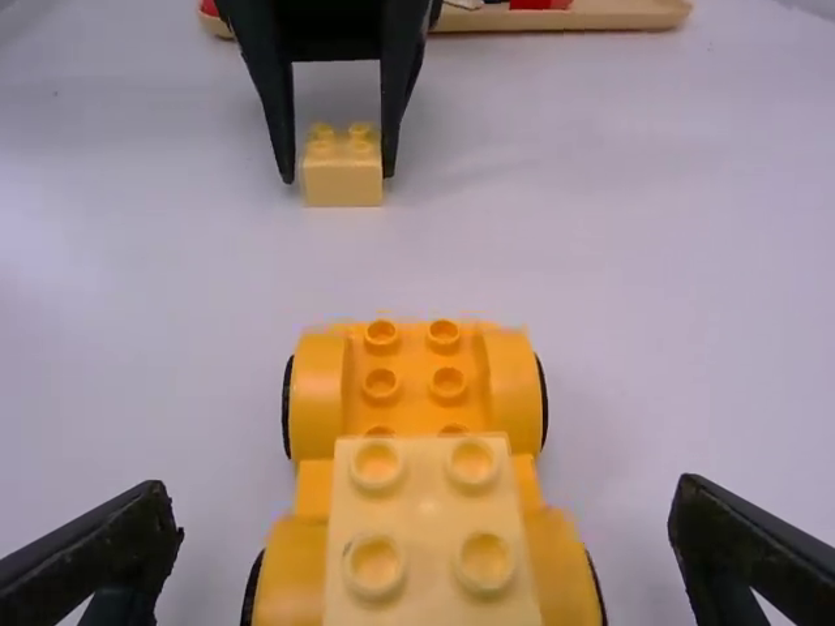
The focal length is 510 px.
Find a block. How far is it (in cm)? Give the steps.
Location: (427, 547)
Opposite edges: (329, 530), (523, 530)
Span in pixels = 523 − 329 = 194 px
Actual span ≈ 3.1 cm
Depth = focal length × actual span ÷ span in pixels = 510 × 3.1 ÷ 194 = 8.1 cm
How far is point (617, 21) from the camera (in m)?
0.38
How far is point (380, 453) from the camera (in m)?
0.09
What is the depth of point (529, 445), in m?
0.11
